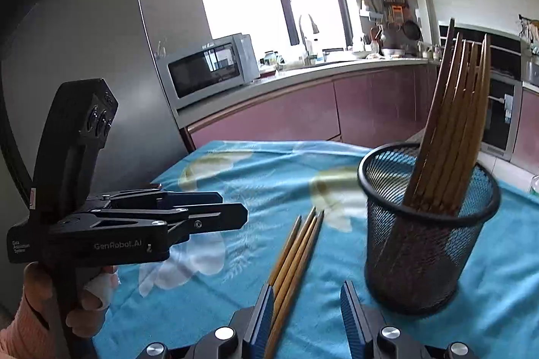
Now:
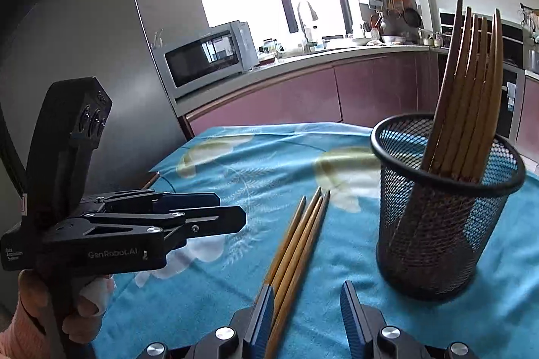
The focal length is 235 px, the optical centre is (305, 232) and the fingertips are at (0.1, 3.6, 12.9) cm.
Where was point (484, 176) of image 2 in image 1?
[463, 202]
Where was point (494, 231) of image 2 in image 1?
[473, 252]
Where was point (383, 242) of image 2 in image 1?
[370, 262]
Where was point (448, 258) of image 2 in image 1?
[429, 277]
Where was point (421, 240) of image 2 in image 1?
[404, 261]
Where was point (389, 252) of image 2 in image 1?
[375, 271]
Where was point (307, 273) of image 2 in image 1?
[300, 289]
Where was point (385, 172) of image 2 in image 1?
[370, 203]
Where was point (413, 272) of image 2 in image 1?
[397, 290]
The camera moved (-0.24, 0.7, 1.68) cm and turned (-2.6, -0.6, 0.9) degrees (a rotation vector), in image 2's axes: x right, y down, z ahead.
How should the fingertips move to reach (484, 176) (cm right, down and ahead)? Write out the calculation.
In image 1: (463, 202)
Lens distortion: too large to triangulate
Estimated depth ≈ 11.1 cm
Right of the camera ≈ 11.1 cm
Down from the camera ≈ -3.5 cm
Offset = (right, down, depth) − fingertips = (11.1, -3.5, 11.1) − (0.1, 3.6, 12.9) = (11.0, -7.1, -1.8) cm
Is that point where the fingertips would close? no
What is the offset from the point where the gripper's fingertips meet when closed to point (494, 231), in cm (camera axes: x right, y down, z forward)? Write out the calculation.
In image 1: (473, 252)
Lens distortion: too large to triangulate
Estimated depth ≈ 16.1 cm
Right of the camera ≈ 17.1 cm
Down from the camera ≈ -0.1 cm
Offset = (right, down, depth) − fingertips = (17.1, -0.1, 16.1) − (0.1, 3.6, 12.9) = (17.0, -3.7, 3.2) cm
Is that point where the fingertips would close? no
